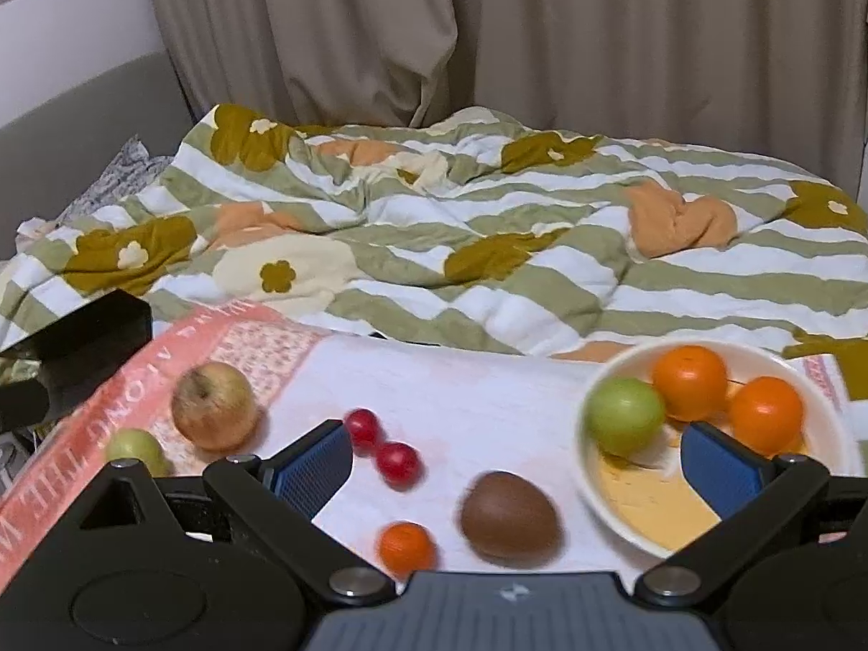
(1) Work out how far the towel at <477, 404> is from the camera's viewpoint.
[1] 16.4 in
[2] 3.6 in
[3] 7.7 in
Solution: 1
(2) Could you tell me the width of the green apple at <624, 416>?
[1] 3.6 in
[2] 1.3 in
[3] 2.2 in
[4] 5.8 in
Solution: 3
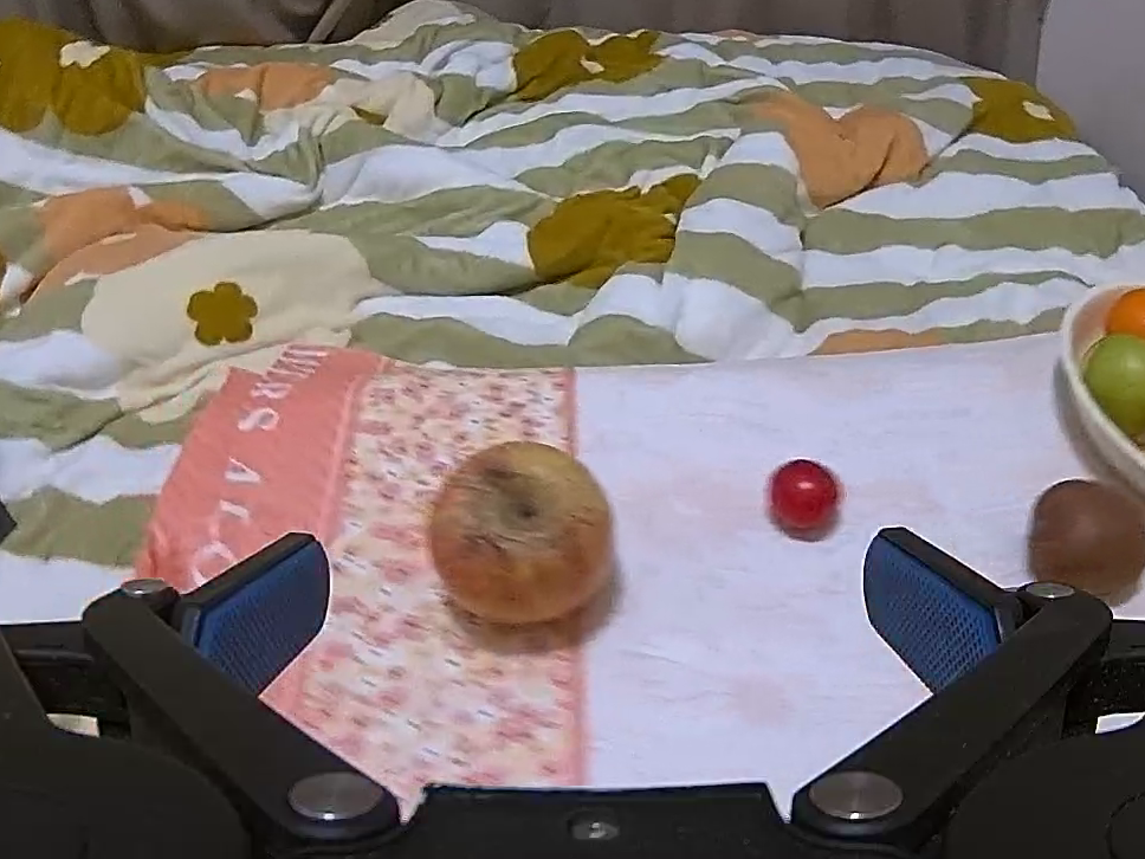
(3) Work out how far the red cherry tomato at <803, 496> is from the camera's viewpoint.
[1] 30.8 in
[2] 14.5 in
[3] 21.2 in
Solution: 2
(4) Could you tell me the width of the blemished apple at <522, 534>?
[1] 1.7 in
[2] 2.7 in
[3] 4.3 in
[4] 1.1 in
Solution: 2
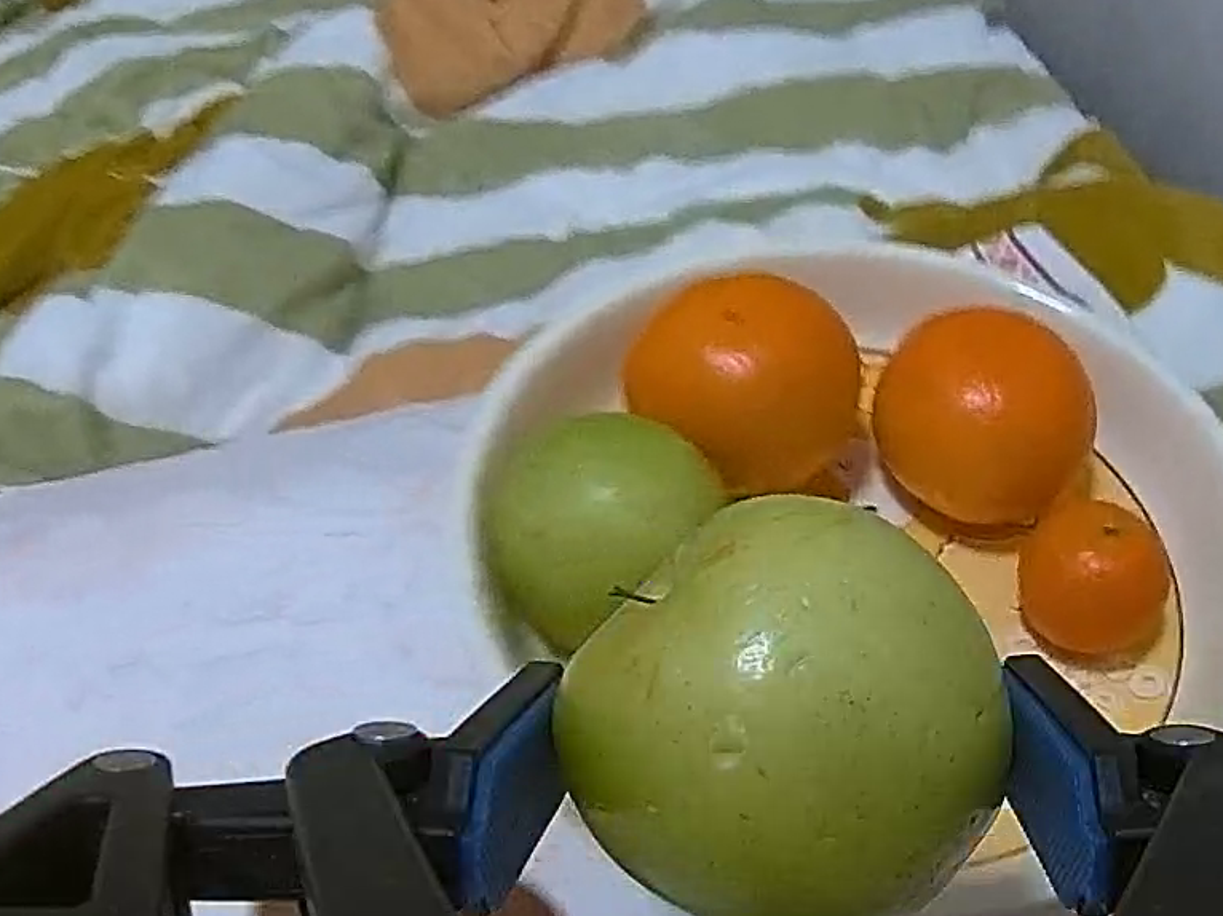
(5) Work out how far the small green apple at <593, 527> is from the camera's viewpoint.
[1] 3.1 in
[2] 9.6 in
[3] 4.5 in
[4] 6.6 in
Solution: 2
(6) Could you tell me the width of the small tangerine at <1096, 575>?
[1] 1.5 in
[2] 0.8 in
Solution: 1
